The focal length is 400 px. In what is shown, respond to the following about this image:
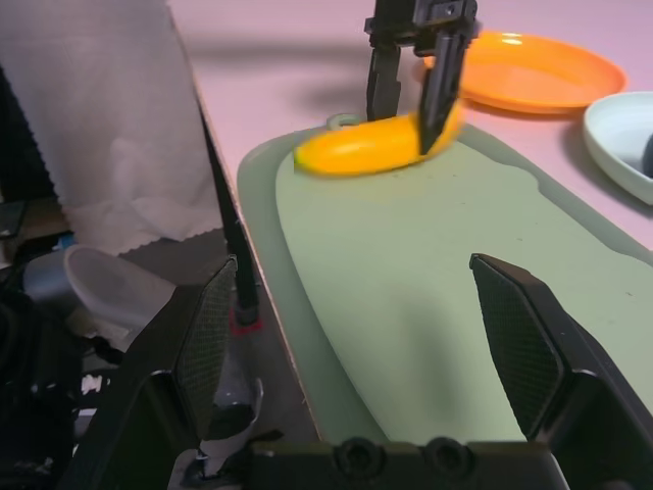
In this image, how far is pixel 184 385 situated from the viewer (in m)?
0.081

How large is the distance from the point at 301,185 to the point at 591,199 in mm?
196

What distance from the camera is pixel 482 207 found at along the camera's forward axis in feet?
0.848

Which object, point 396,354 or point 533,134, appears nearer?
point 396,354

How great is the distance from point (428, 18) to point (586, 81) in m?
0.229

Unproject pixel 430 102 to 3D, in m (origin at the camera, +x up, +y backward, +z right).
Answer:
(0.099, -0.278, 0.076)

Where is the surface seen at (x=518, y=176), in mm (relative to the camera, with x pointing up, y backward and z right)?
(49, -284, 140)

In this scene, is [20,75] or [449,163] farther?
[20,75]

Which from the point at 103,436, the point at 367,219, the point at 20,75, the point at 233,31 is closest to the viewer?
the point at 103,436

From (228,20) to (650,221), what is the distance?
1.717 feet

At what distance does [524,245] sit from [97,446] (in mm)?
233

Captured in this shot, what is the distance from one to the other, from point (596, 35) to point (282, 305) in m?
0.561

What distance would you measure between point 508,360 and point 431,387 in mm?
77

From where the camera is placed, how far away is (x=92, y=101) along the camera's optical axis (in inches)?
37.95

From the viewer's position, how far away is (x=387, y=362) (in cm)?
17.8

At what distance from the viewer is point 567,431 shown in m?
0.081

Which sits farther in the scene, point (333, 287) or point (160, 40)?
point (160, 40)

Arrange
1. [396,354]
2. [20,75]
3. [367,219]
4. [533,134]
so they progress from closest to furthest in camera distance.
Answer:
[396,354] → [367,219] → [533,134] → [20,75]

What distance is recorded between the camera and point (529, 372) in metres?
0.090

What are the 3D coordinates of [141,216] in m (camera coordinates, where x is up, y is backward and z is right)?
(0.087, -1.252, -0.563)

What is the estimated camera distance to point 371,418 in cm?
16.5

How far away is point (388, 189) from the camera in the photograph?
0.883ft

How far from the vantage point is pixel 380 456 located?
61 mm
